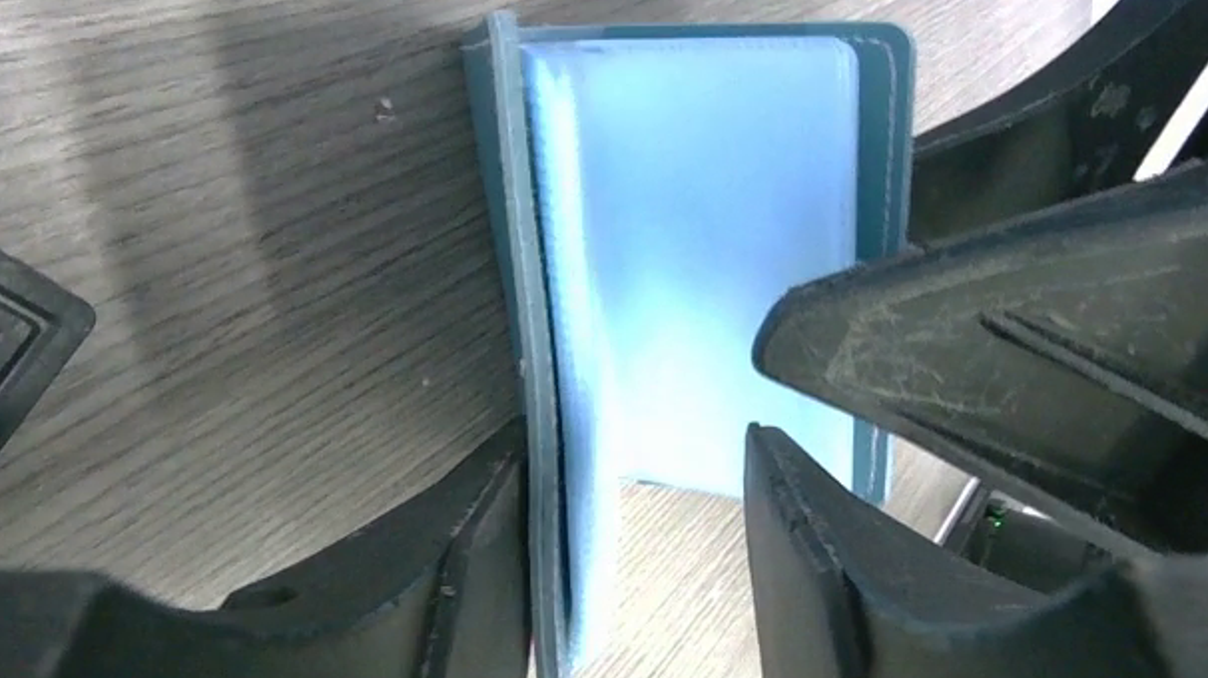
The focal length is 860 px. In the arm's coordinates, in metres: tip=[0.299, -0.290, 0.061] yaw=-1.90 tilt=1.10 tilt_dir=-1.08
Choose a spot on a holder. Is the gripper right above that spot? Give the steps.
Holder: pixel (690, 226)
Spot straight below the gripper: (590, 422)
Error right in the picture ≈ 0.010 m
Error up in the picture ≈ 0.035 m
Picture right, in the arm's axes = (cos(yaw), sin(yaw)) = (cos(-1.90), sin(-1.90)) = (-0.323, -0.946)
Picture up, in the arm's axes = (-sin(yaw), cos(yaw)) = (0.946, -0.323)
Move = error right × picture right + error up × picture up = 0.010 × (-0.323, -0.946) + 0.035 × (0.946, -0.323) = (0.030, -0.021) m
Target = tip + move = (0.299, -0.290) + (0.030, -0.021) = (0.329, -0.311) m
Distance to move = √(0.030² + (-0.021)²) = 0.037 m
Lined up (within 0.02 m)? 0.037 ≥ 0.02, so no
